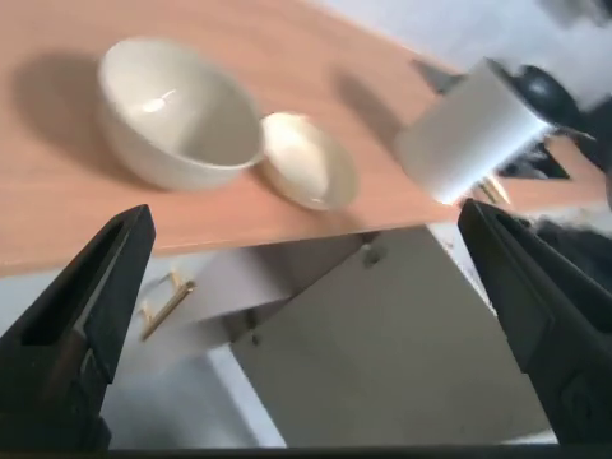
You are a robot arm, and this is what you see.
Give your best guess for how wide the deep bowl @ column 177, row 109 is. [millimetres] Around 141 millimetres, I'd say.
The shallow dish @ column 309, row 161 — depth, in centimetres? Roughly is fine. That's 53 centimetres.
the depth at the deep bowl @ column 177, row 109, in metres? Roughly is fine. 0.40 metres.
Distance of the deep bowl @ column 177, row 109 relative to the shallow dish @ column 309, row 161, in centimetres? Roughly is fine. It comes to 19 centimetres.
